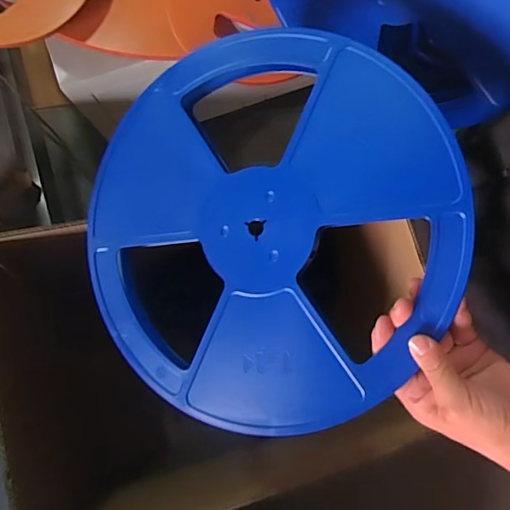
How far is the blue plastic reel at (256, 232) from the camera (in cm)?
38.5
